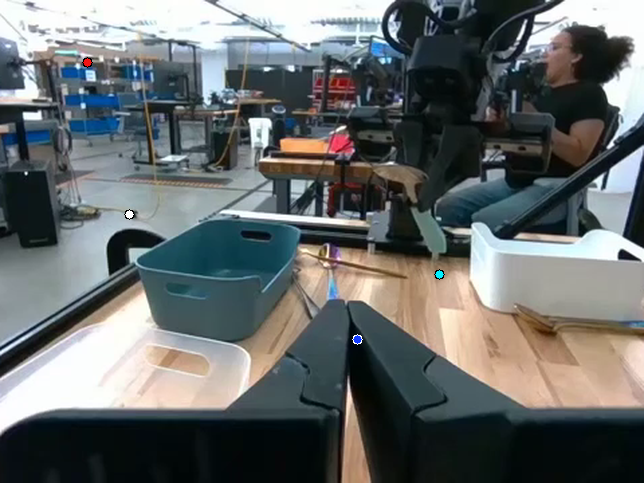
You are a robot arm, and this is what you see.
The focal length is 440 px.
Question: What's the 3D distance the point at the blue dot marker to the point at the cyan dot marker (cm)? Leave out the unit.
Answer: 61.3

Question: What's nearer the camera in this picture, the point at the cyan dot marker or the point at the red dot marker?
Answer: point at the cyan dot marker

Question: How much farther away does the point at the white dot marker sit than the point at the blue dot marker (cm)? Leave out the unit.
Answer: 373.5

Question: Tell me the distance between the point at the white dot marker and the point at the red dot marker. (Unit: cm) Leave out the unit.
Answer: 230.3

